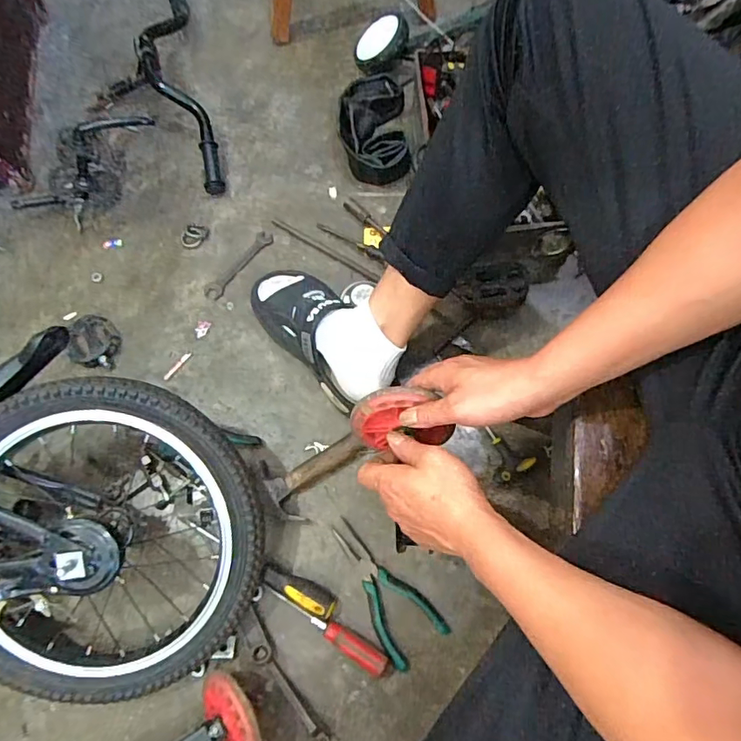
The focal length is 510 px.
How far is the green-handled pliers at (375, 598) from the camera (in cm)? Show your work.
Edge pixels: (345, 518), (438, 632)
Physical size across the line of sight ≈ 19.1 cm
Size in the image = sqrt((438 - 345)^2 + (632 - 518)^2) = 147 px
Distance = focal length * physical size / size in the image = 510 * 19.1 / 147 = 66.3 cm
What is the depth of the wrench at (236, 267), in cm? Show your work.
Edge pixels: (270, 233), (207, 298)
Physical size across the line of sight ≈ 14.8 cm
Size in the image = sqrt((270 - 207)^2 + (298 - 233)^2) = 91 px
Distance = focal length * physical size / size in the image = 510 * 14.8 / 91 = 82.9 cm
